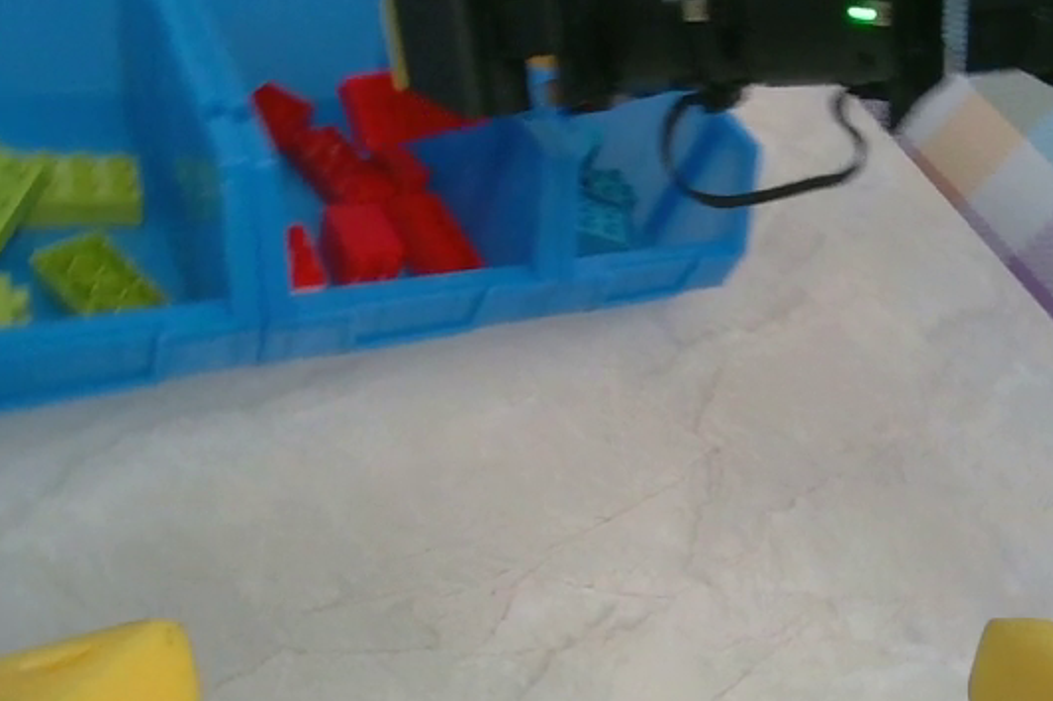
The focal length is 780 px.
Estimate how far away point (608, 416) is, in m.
0.445
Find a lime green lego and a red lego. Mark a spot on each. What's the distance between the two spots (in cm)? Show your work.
Lime green lego: pixel (84, 270), depth ~ 35.1 cm
Red lego: pixel (361, 244), depth ~ 40.8 cm
Difference across the image ~ 11.3 cm
Depth difference = 40.8 - 35.1 = 5.7 cm
Total distance = sqrt(difference across the image**2 + depth difference**2) = sqrt(11.3**2 + 5.7**2) = 12.7 cm
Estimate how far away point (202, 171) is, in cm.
31.8
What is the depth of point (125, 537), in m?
0.307
